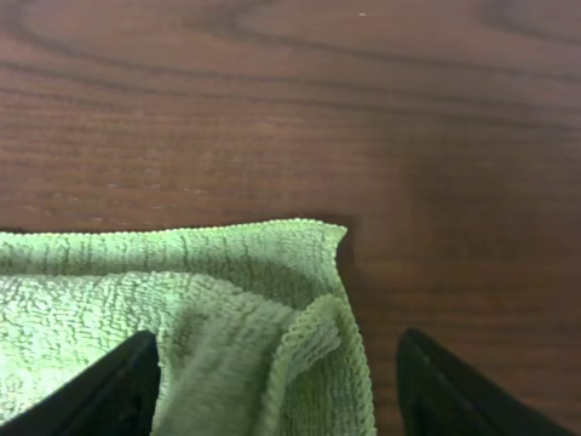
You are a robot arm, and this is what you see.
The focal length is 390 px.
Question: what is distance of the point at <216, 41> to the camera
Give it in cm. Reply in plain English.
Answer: The depth of the point at <216, 41> is 18.0 cm.

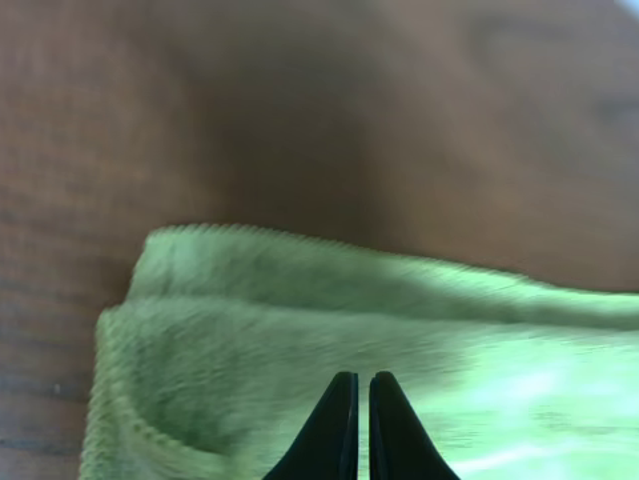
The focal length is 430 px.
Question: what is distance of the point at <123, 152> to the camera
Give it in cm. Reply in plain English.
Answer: The depth of the point at <123, 152> is 12.8 cm.

